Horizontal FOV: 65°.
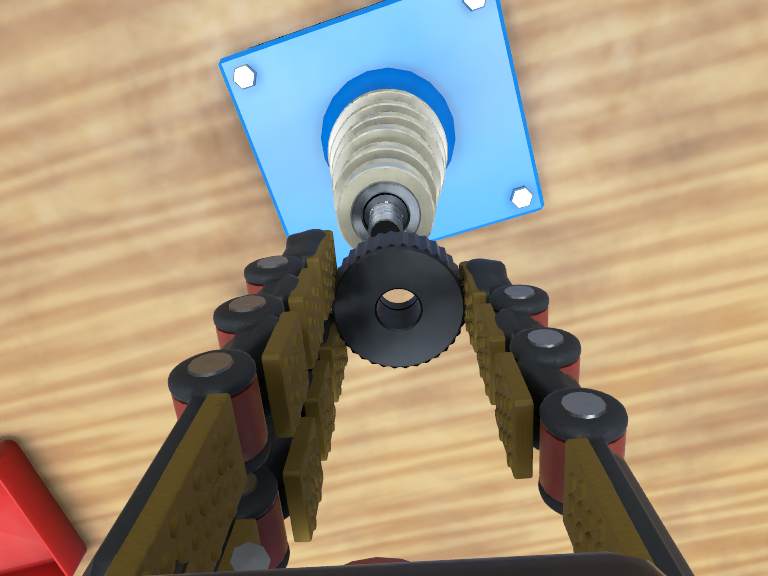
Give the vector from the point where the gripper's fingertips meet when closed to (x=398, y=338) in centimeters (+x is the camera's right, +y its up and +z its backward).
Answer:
(0.0, -0.6, -1.0)

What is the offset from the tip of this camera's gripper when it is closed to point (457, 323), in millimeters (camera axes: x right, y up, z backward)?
(17, -1, -8)

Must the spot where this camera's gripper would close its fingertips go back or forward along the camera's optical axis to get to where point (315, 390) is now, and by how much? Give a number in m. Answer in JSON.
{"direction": "back", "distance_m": 0.023}

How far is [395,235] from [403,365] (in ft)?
0.128

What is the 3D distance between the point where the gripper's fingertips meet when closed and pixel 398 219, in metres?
0.049

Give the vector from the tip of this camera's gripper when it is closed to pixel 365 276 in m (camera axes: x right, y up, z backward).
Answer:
(-0.010, 0.013, -0.003)

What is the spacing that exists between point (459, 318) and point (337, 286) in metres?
0.036

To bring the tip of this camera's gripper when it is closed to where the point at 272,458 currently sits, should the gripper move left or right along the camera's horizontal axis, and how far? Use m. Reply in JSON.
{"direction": "left", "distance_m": 0.028}

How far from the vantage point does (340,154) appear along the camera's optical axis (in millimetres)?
261

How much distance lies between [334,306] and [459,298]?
36 mm

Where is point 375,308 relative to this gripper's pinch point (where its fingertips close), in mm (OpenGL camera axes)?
(-7, 3, -7)

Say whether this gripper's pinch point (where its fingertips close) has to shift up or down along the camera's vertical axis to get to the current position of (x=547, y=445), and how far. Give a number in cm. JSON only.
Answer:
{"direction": "down", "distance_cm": 1.9}

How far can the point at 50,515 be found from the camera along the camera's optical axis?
0.502m

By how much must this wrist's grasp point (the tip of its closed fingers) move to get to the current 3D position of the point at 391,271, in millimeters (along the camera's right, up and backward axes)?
(-3, 14, -2)

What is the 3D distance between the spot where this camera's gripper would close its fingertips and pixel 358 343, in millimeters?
18

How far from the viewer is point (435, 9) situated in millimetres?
351

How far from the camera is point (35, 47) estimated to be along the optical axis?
374 mm

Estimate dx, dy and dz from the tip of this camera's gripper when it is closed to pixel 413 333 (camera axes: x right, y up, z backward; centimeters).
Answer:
(0.4, -0.4, -0.9)

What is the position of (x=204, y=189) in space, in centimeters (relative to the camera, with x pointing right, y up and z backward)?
(-12.1, 6.6, -40.8)

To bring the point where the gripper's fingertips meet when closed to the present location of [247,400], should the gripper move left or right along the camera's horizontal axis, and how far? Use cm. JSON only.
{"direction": "left", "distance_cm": 2.8}
